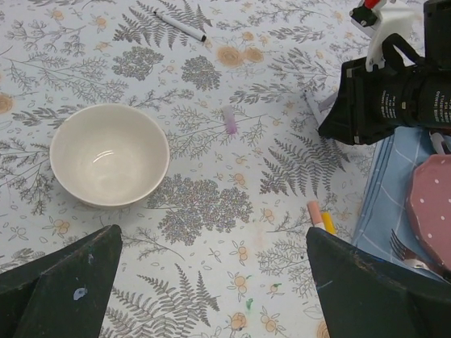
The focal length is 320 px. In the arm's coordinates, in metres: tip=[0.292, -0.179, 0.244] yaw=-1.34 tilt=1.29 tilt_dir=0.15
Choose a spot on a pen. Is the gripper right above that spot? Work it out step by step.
Pen: pixel (191, 31)
Going straight down, the gripper lands at: (164, 289)
Offset right in the image ≈ 0.013 m
Offset up in the image ≈ 0.371 m
Image right, in the arm's axes = (cos(yaw), sin(yaw)) = (cos(-1.34), sin(-1.34)) = (0.229, -0.973)
Image up, in the arm's axes = (-sin(yaw), cos(yaw)) = (0.973, 0.229)
Move = offset right × image right + offset up × image up = 0.013 × (0.229, -0.973) + 0.371 × (0.973, 0.229) = (0.364, 0.072) m
Target = tip + move = (0.292, -0.179) + (0.364, 0.072) = (0.656, -0.107) m
Length of the move = √(0.364² + 0.072²) = 0.371 m
Lined up (within 0.02 m)? 0.371 ≥ 0.02, so no
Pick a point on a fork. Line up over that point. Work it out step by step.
Fork: pixel (402, 252)
Going straight down, the gripper lands at: (164, 289)
Offset right in the image ≈ 0.317 m
Offset up in the image ≈ 0.056 m
Image right, in the arm's axes = (cos(yaw), sin(yaw)) = (cos(-1.34), sin(-1.34)) = (0.229, -0.973)
Image up, in the arm's axes = (-sin(yaw), cos(yaw)) = (0.973, 0.229)
Move = offset right × image right + offset up × image up = 0.317 × (0.229, -0.973) + 0.056 × (0.973, 0.229) = (0.127, -0.296) m
Target = tip + move = (0.292, -0.179) + (0.127, -0.296) = (0.419, -0.475) m
Length of the move = √(0.127² + (-0.296)²) = 0.322 m
Lined up already (within 0.02 m)? 0.322 ≥ 0.02, so no
